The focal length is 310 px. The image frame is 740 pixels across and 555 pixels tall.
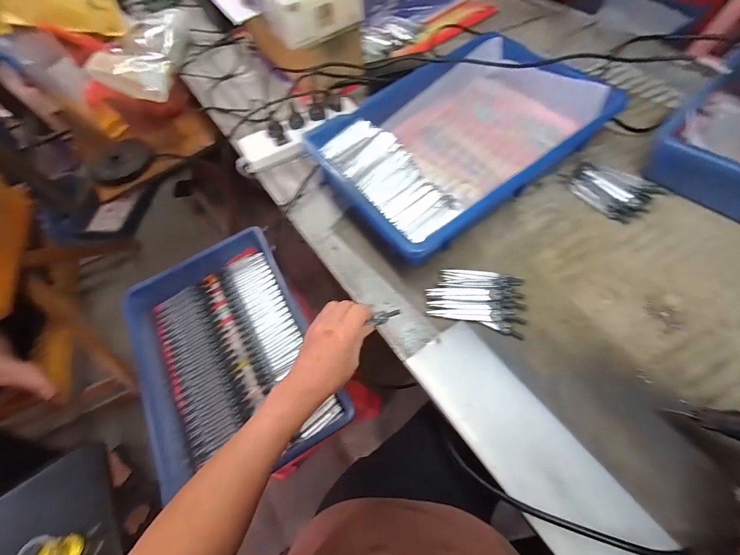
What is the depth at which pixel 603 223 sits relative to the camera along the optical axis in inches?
17.77

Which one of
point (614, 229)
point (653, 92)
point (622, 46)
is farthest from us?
point (653, 92)

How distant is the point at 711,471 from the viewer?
309 millimetres

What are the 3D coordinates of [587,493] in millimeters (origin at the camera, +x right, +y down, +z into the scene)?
(211, 210, 305)

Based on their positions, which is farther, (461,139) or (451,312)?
(461,139)

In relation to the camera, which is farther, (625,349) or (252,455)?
(625,349)

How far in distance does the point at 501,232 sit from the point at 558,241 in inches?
3.09

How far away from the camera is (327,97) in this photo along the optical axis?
588 mm

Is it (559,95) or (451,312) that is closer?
(451,312)

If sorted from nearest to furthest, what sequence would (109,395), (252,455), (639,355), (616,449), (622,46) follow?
(252,455)
(616,449)
(639,355)
(622,46)
(109,395)

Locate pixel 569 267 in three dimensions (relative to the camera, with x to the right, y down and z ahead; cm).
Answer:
(27.4, -1.4, 43.2)

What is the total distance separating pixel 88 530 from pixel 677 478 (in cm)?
73.7

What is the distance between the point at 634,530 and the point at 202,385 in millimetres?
611

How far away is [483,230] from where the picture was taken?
1.551 ft

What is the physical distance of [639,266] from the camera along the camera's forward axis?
428 millimetres

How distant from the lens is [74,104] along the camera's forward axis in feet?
2.358

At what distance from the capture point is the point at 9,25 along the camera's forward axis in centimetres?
64.0

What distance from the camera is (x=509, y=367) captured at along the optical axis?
38.0 centimetres

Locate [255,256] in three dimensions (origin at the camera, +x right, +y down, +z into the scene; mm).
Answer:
(-250, -46, 683)

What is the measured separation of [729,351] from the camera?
1.153 feet

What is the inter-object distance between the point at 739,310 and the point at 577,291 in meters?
0.178

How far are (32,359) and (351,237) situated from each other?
2.816ft

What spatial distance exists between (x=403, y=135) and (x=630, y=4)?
83.4cm
